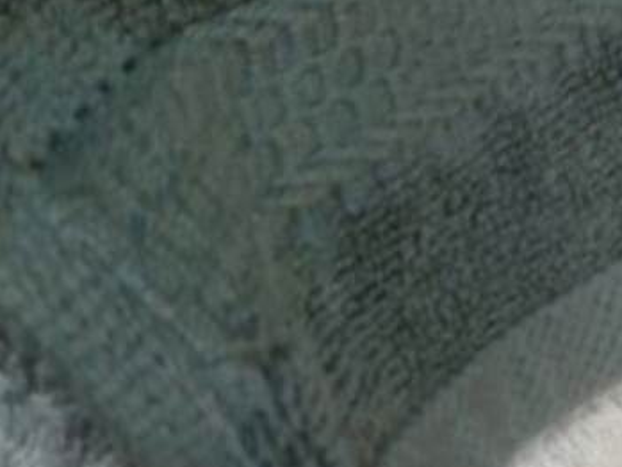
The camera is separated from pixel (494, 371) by 0.125 m.
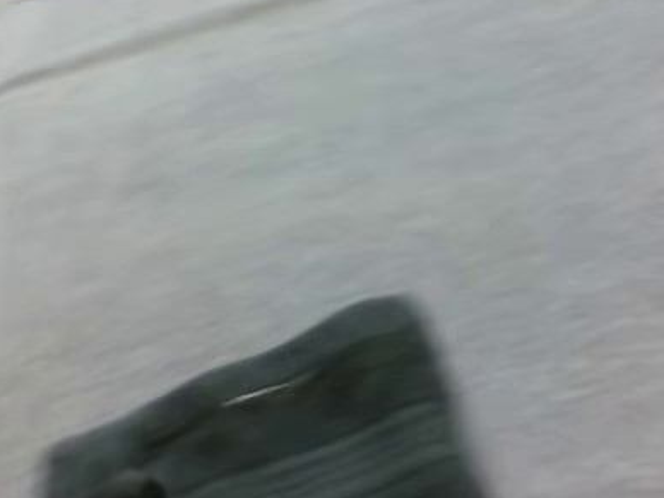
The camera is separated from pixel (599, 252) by 0.422 m.
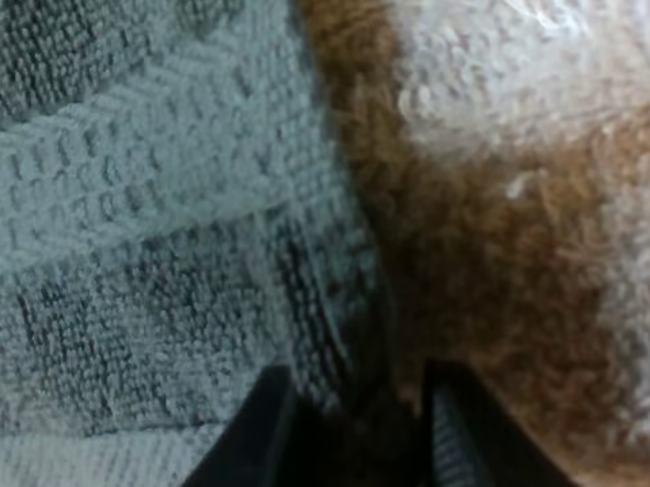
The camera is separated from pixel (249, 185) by 0.126 m.
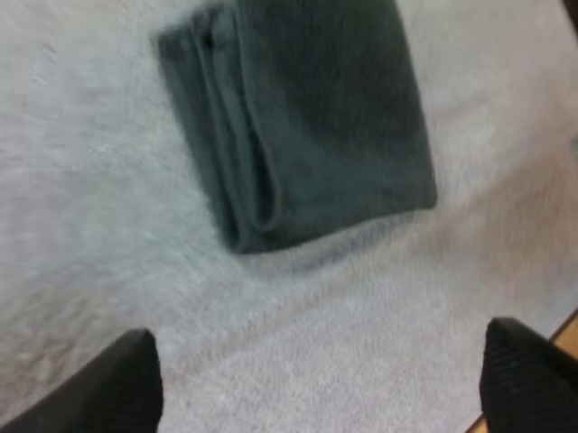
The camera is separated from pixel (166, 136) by 0.289 m.
